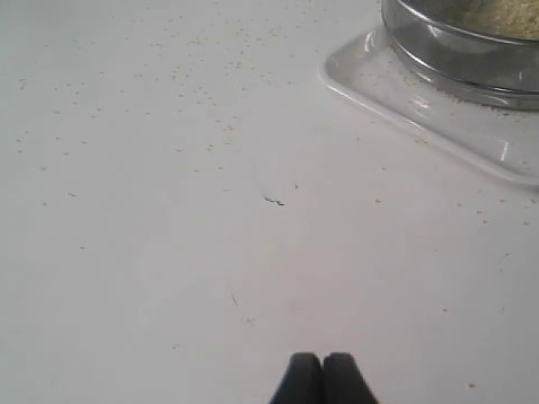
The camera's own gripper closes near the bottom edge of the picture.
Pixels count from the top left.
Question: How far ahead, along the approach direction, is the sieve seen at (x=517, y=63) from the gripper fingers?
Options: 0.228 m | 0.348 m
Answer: 0.228 m

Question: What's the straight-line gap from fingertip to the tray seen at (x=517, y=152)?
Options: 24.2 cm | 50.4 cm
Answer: 24.2 cm

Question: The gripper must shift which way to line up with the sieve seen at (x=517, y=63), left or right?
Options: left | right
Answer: right

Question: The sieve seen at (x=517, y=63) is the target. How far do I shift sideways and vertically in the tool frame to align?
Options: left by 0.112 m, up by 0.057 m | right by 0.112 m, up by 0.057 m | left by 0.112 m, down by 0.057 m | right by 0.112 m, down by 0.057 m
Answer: right by 0.112 m, up by 0.057 m

